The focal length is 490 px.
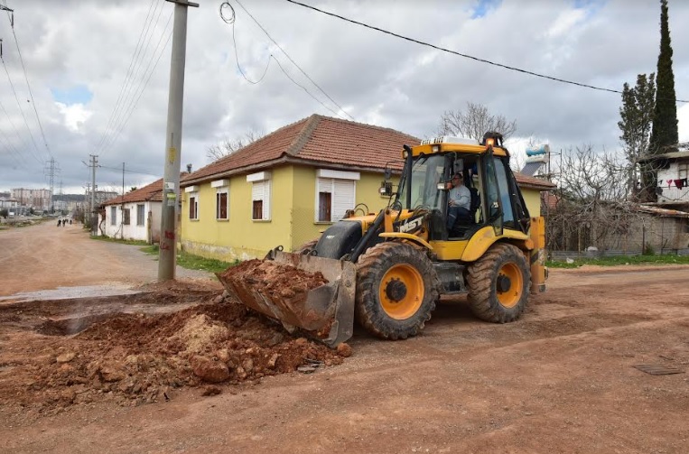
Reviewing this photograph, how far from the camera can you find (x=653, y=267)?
59.4 feet

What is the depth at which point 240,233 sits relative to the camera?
16219 mm

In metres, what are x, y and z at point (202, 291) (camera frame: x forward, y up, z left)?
(10.39, -1.37, 3.03)

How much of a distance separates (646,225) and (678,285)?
1164cm

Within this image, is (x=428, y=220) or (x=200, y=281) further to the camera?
(x=200, y=281)

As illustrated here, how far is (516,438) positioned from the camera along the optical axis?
11.9ft

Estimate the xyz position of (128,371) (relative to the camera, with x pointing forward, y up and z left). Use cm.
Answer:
(457, -136, 203)

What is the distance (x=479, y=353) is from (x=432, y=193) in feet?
8.08

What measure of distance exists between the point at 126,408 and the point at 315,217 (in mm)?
9956

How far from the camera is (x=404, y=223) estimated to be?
6.91 m

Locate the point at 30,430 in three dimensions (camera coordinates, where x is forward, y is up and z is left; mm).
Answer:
(3670, -1541, 2373)

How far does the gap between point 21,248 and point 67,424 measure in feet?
77.9

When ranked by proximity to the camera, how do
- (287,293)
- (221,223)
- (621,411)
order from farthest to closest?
(221,223)
(287,293)
(621,411)

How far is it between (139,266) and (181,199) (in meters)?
7.65

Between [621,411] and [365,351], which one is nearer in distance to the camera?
[621,411]

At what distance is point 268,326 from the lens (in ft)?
20.8

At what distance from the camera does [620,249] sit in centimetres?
2144

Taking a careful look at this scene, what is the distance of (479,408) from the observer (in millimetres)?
4188

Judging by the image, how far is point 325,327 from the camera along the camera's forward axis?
5637 mm

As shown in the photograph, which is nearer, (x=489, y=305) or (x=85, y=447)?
(x=85, y=447)

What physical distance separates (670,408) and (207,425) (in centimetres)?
397

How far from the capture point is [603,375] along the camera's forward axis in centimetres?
514

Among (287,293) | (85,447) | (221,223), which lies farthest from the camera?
(221,223)
